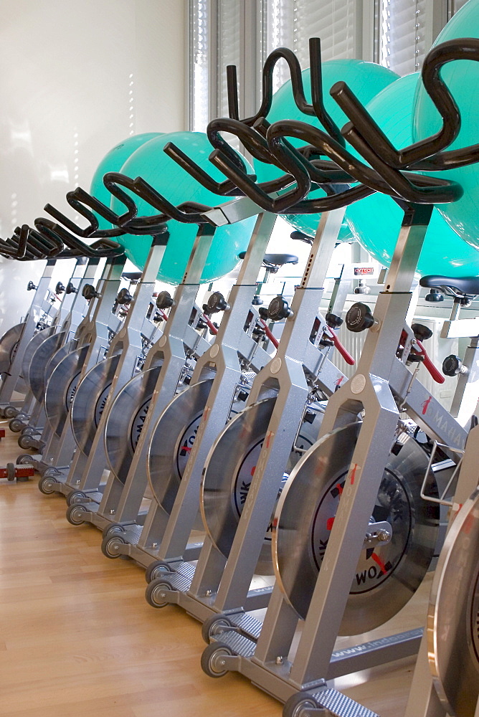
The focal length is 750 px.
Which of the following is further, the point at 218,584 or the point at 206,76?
the point at 206,76

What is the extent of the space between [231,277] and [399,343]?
4.75 meters

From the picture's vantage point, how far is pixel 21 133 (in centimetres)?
725

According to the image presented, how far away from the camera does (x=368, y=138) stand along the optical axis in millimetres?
1402

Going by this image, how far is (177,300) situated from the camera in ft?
10.2

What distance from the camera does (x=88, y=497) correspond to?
3488 mm

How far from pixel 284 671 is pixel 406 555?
19.2 inches

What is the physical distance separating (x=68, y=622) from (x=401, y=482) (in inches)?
46.9

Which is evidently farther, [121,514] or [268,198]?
[121,514]

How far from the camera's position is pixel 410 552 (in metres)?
2.15

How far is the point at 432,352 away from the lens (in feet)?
13.1

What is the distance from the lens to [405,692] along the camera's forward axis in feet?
6.60

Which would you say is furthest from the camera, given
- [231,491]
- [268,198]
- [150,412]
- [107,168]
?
[107,168]

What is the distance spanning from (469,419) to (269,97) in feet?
4.11

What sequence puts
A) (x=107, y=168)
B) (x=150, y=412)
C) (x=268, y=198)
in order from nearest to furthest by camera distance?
(x=268, y=198) < (x=150, y=412) < (x=107, y=168)

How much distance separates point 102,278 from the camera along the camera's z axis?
14.1 feet

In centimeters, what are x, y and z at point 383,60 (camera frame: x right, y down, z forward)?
(87, -181, 454)

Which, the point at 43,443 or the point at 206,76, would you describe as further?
the point at 206,76

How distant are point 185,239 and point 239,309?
82 centimetres

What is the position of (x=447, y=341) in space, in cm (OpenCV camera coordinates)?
(109, -9, 391)

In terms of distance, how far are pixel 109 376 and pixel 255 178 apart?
1789mm

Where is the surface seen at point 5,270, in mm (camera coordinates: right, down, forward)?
(-2248, -843, 7164)

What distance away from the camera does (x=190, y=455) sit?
2.65 meters
